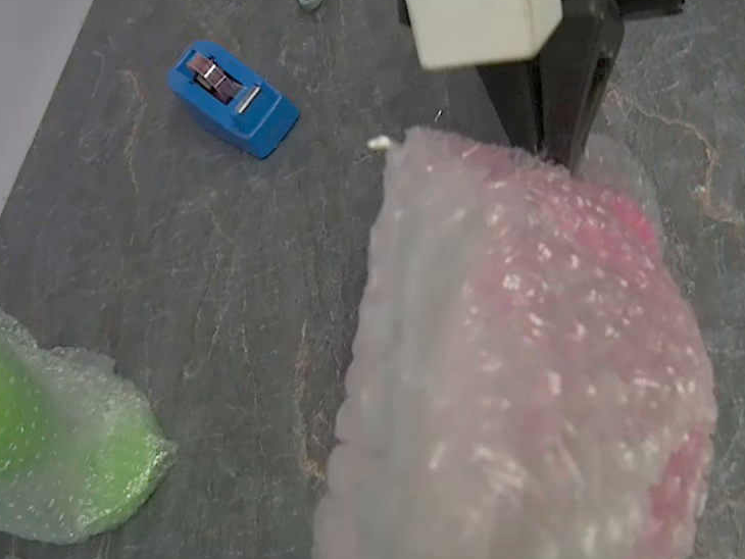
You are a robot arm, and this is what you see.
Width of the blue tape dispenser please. about 2.3 in
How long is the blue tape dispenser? about 4.4 in
